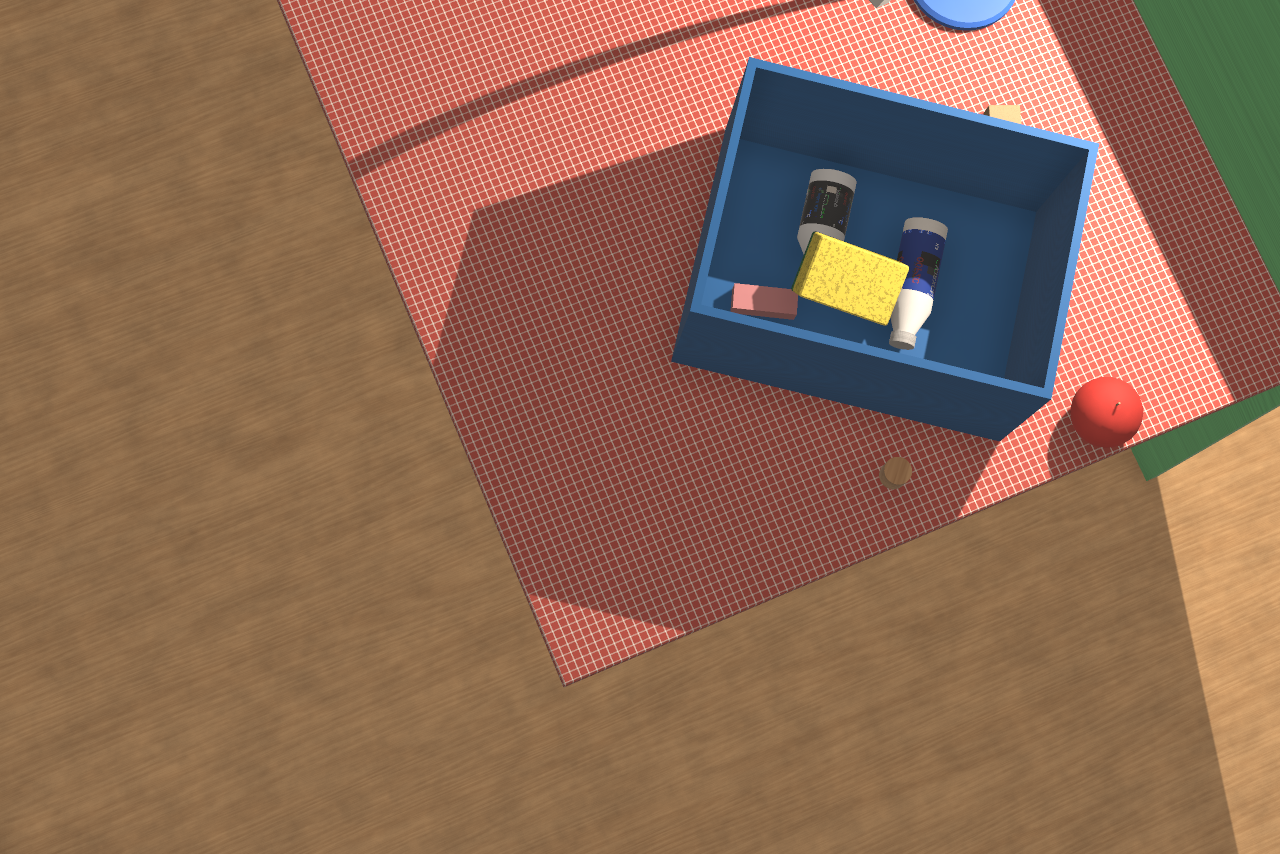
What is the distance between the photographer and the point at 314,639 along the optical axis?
3019mm

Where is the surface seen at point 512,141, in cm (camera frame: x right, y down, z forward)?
(-15.3, -34.2, 239.8)

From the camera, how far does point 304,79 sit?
3.21m

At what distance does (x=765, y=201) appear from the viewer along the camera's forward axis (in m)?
2.40

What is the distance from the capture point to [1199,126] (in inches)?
100.82

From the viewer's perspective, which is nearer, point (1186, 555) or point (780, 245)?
point (780, 245)

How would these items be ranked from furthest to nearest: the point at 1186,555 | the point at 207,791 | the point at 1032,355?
the point at 1186,555 > the point at 207,791 > the point at 1032,355

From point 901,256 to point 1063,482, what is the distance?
92.4 centimetres

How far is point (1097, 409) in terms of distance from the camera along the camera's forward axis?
2307 millimetres

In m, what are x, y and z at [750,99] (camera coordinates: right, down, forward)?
(0.127, -0.376, 2.295)

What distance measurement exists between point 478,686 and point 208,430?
0.57 metres

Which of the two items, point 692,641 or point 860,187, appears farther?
point 692,641

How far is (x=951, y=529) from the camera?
10.275 feet

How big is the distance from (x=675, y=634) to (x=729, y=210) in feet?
1.68

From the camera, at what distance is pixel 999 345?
2387mm

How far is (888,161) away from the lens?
2.38 m

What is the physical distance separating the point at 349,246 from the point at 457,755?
813 millimetres
